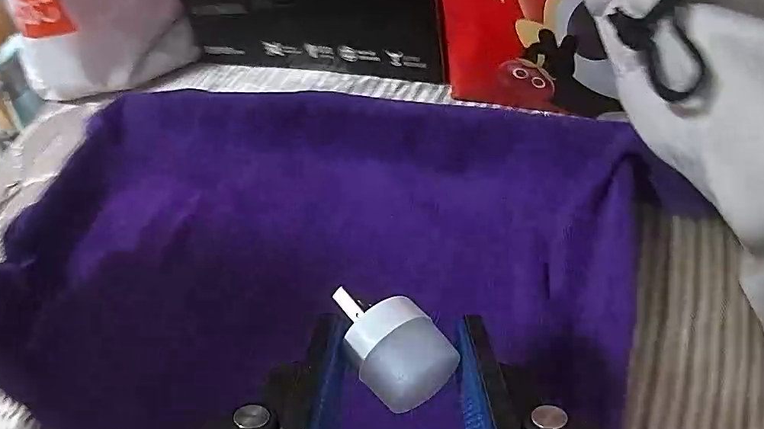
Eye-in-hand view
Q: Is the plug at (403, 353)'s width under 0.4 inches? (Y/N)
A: N.
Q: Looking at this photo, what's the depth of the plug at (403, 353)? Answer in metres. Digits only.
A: 0.103
